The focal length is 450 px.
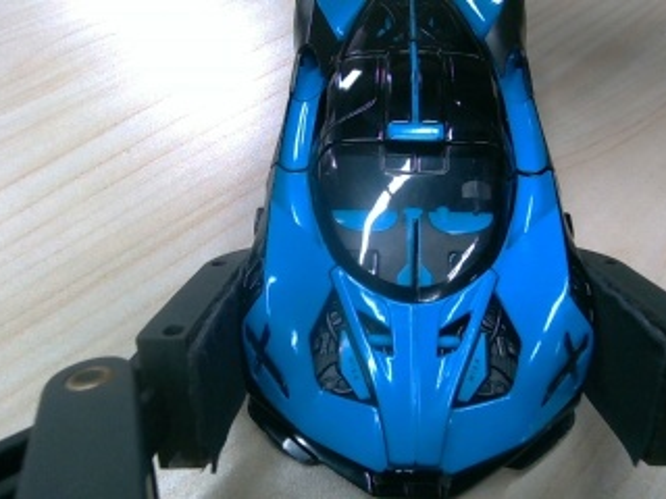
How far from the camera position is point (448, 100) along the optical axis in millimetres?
87

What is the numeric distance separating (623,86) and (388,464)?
14.4cm

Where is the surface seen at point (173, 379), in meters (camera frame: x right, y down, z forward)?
(-0.022, 0.018, 0.064)

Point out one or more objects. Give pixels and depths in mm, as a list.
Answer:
- car [413,312]: 75 mm

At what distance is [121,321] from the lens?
11.4cm

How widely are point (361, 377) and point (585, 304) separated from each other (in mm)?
40

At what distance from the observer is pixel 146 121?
5.82 inches

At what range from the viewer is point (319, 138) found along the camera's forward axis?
0.299 feet

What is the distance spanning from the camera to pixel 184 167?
0.137 meters

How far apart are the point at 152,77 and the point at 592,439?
167mm

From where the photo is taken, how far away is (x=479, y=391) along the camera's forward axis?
0.071 metres

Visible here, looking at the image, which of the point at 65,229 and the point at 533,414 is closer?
the point at 533,414

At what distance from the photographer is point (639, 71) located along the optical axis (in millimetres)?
146

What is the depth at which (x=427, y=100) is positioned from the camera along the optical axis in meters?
0.087

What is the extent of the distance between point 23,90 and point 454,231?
0.156m

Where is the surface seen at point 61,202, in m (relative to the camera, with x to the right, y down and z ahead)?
(-0.077, -0.013, 0.133)

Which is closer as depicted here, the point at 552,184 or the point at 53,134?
the point at 552,184
